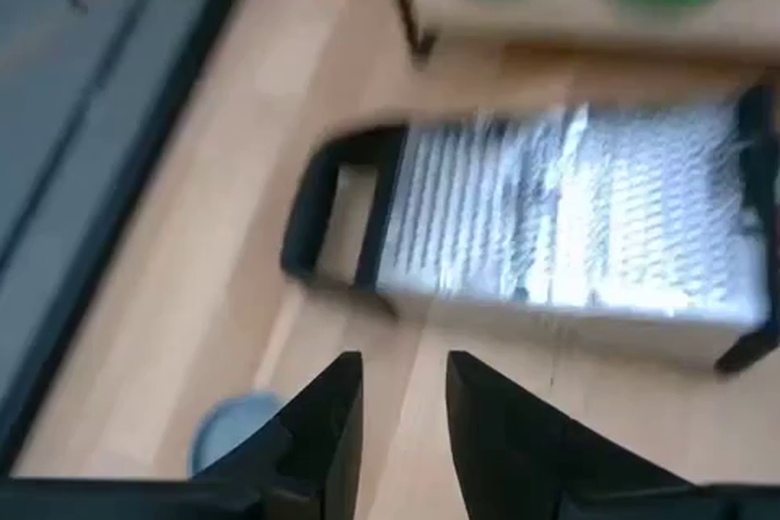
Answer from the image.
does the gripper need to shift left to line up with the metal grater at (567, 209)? No
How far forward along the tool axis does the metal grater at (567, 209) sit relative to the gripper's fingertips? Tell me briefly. 15.0 cm forward.
